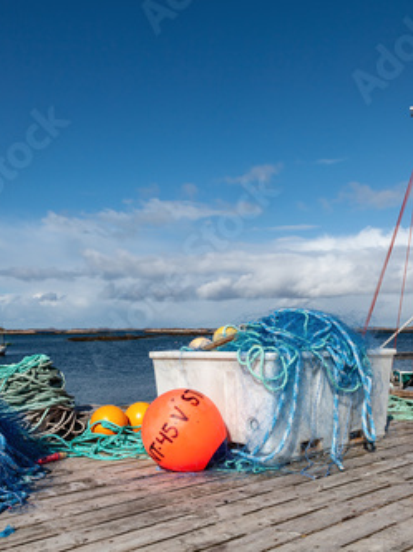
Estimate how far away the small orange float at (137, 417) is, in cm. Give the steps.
Edges: (144, 401), (133, 429)
Real span ≈ 32.3 cm
Span in the image = √((144 − 133)² + (429 − 401)²) = 30 px
Focal length ≈ 610 px
Depth = focal length × real span ÷ span in the image = 610 × 32.3 ÷ 30 = 656.8 cm
